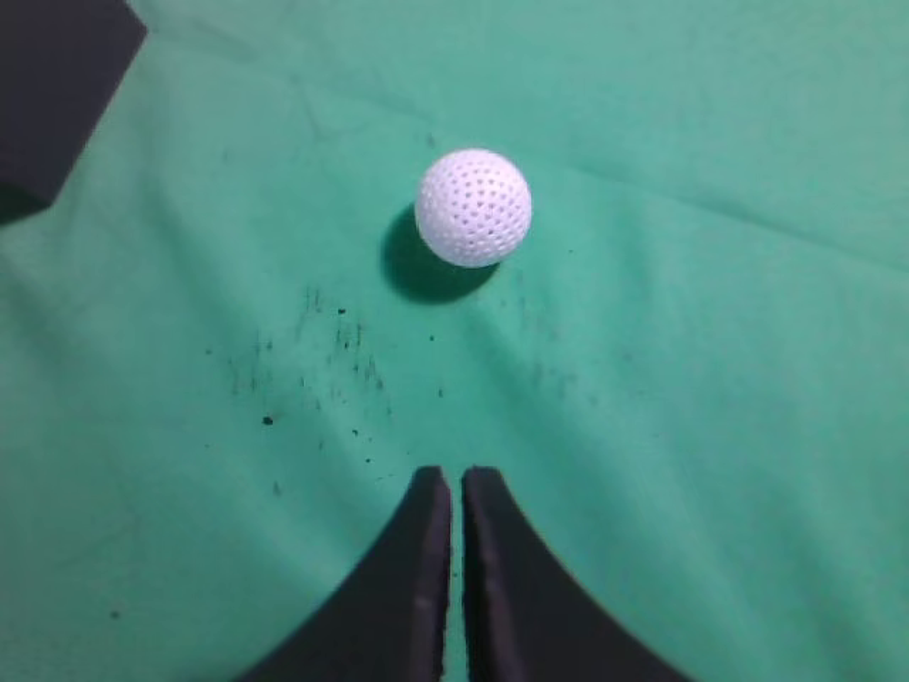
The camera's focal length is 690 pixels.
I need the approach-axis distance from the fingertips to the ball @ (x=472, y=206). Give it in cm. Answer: About 13.0 cm, forward only.
